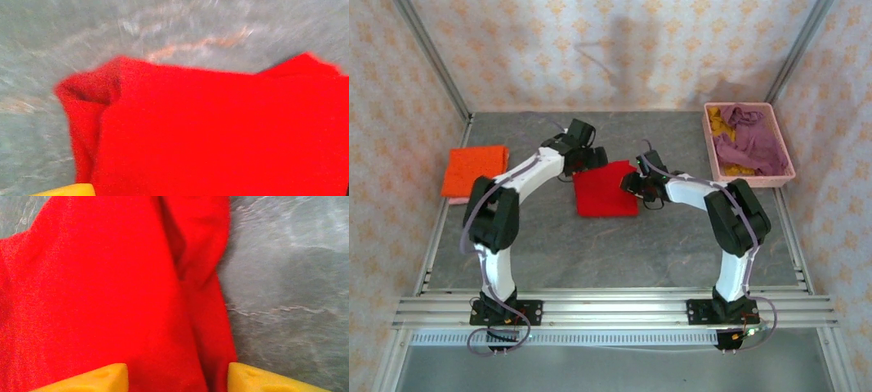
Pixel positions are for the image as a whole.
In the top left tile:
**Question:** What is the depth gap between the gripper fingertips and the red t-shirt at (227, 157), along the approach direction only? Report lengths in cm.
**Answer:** 8.0

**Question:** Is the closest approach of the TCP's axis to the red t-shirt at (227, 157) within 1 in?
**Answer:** No

